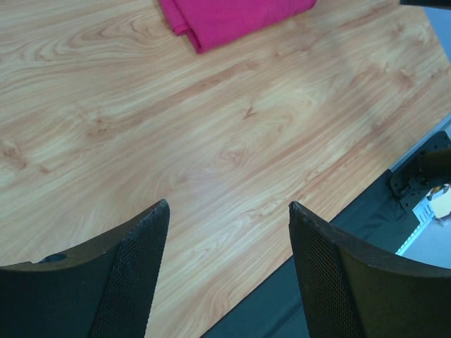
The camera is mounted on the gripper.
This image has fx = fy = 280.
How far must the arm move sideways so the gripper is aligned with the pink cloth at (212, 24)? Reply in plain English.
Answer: From here, 2.4 centimetres to the left.
